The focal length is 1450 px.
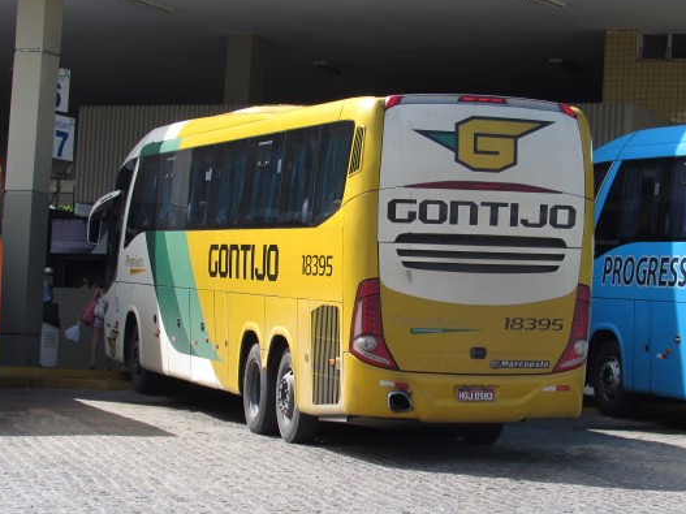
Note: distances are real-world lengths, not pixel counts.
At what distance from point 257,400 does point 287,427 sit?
3.47 ft

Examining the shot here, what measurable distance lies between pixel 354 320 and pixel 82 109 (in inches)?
720

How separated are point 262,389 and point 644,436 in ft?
14.6

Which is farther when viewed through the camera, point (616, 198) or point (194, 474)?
point (616, 198)

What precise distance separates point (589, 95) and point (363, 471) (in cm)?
2399

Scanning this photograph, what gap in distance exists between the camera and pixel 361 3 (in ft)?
79.9

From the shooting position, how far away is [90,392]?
1965 centimetres

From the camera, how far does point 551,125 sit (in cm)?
1323

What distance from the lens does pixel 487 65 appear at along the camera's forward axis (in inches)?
1206

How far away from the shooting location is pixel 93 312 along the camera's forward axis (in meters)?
23.9

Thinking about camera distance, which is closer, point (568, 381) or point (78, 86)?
point (568, 381)

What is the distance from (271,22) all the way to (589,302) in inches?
564

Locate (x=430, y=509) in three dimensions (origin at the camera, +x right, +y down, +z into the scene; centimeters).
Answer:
(62, 179, 1026)

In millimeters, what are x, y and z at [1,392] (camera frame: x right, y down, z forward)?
(-4402, 1748, 18757)

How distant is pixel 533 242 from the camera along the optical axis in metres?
13.1

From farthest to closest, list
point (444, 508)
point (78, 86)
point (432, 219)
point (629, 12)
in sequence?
1. point (78, 86)
2. point (629, 12)
3. point (432, 219)
4. point (444, 508)

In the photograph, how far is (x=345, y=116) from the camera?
1337 cm

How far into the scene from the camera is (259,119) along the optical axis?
15.8 meters

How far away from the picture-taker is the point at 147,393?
19700mm

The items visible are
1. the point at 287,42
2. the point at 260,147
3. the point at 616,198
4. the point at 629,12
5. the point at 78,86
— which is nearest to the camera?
the point at 260,147

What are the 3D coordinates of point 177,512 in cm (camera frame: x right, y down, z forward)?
(-111, 171, 975)

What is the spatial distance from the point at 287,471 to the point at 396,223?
2415 mm
